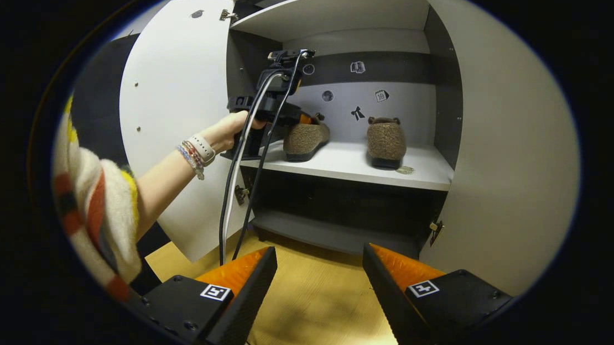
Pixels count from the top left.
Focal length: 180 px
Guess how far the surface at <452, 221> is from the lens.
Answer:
Estimated at 18.1 cm.
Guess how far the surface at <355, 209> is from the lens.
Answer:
Estimated at 48.3 cm.
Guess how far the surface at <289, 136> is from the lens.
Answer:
Estimated at 34.8 cm.
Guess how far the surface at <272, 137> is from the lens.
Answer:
Estimated at 55.3 cm.
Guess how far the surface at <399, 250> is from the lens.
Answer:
Estimated at 31.0 cm.
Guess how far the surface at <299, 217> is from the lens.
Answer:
Estimated at 47.7 cm.
